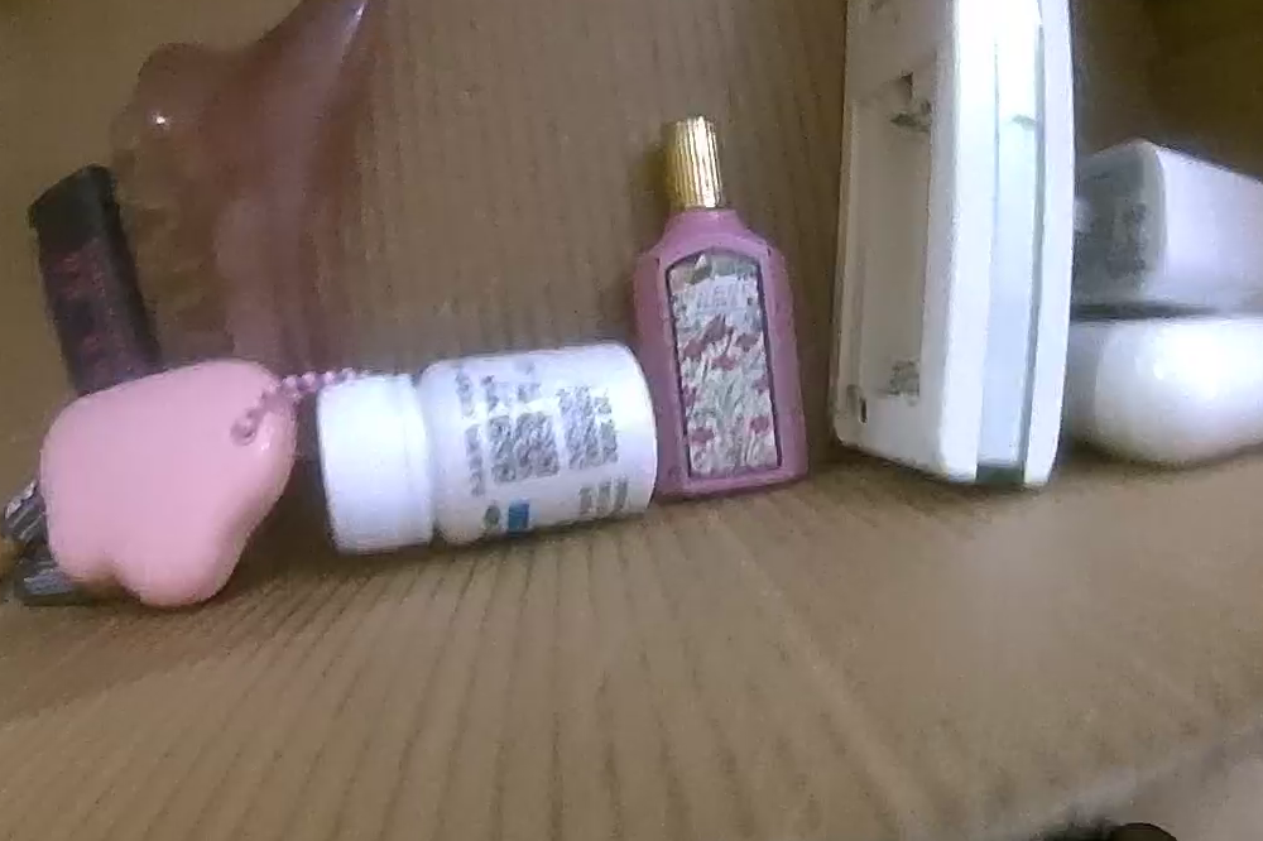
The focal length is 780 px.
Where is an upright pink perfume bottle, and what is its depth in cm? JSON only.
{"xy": [723, 352], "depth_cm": 11.6}
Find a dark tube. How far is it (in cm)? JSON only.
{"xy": [89, 277], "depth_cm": 10.3}
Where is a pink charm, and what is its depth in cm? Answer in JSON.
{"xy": [158, 491], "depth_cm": 9.1}
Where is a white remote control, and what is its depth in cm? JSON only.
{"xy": [960, 150], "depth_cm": 9.0}
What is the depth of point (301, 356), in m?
0.115
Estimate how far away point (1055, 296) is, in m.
0.090
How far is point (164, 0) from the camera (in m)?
0.104
